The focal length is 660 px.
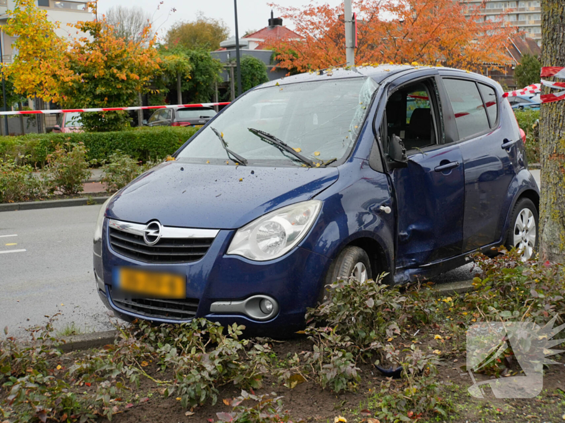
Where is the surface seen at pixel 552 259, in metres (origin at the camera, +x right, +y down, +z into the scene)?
(1.67, 0.29, 4.07)

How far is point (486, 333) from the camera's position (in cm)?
335

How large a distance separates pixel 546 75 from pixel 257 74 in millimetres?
44783

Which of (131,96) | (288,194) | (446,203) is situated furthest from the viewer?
(131,96)

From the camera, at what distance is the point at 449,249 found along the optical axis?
16.3 feet

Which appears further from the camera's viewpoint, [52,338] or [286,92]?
[286,92]

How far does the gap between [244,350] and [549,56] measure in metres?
2.55

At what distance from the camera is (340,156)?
430cm

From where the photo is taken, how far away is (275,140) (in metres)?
4.66

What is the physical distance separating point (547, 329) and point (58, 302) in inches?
157

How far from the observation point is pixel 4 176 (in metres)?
12.1

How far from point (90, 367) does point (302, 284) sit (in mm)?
1200

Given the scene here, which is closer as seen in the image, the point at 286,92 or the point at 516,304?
the point at 516,304

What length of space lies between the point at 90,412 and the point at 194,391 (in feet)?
1.49

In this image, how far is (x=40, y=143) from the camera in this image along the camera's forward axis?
16.0 metres

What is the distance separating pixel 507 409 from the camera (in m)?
2.90

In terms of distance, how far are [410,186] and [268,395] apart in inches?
81.6

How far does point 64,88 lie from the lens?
57.4 feet

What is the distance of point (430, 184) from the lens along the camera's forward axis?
15.5 feet

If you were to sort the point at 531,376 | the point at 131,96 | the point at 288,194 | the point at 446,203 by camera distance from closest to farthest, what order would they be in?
the point at 531,376 < the point at 288,194 < the point at 446,203 < the point at 131,96

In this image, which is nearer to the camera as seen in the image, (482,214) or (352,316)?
(352,316)

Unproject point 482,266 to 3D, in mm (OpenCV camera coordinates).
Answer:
(1242, 343, 4106)

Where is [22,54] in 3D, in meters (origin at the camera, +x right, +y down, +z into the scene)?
(-8.30, -5.00, 21.22)
